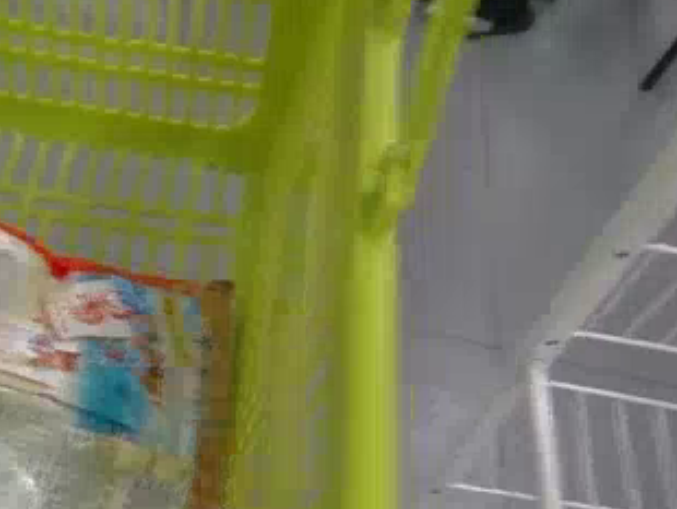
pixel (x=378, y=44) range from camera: 0.26 meters
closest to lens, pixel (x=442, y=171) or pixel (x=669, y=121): Pixel (x=442, y=171)
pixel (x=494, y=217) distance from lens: 1.64 meters
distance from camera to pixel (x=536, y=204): 1.69 meters
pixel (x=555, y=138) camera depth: 1.83 meters
